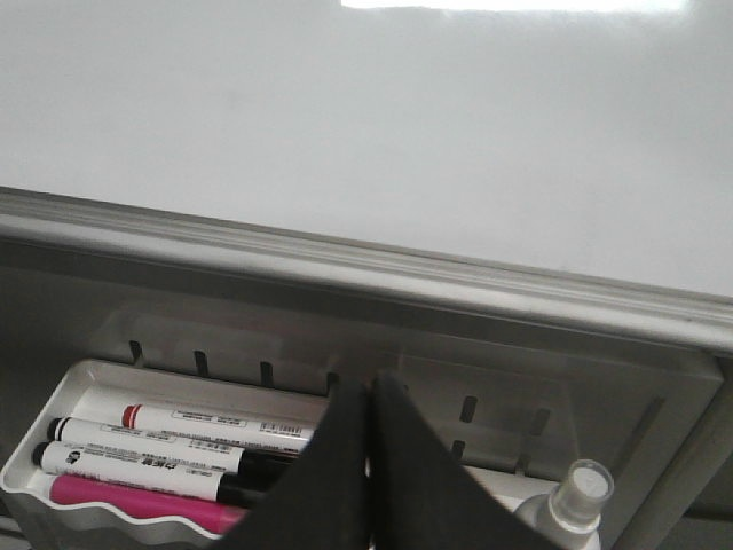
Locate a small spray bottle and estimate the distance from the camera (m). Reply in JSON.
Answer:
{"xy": [578, 499], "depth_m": 0.256}

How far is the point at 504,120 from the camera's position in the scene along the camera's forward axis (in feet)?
0.76

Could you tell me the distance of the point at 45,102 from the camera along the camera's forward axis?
0.24m

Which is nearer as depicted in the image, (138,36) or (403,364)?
(138,36)

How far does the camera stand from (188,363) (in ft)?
1.12

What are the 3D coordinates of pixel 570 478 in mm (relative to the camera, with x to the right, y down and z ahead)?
(91, 98, 257)

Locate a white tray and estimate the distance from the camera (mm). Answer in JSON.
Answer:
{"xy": [94, 397], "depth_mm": 339}

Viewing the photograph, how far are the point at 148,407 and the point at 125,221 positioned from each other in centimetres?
14.4

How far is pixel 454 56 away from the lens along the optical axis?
0.762 ft

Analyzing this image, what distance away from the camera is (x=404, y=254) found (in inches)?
9.05

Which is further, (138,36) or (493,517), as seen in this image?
(138,36)

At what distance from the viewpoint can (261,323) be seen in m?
0.30

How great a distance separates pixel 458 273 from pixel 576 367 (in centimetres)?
7.8

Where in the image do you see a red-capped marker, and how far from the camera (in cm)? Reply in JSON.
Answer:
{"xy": [218, 422], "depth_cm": 33.2}

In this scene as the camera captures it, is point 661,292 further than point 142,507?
No

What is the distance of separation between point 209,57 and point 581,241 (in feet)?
0.56

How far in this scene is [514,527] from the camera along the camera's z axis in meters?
0.06

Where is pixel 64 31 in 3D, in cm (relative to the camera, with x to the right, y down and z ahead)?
(-13.1, -9.9, 24.1)

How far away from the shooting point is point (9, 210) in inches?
9.35

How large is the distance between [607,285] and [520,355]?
5.5 centimetres
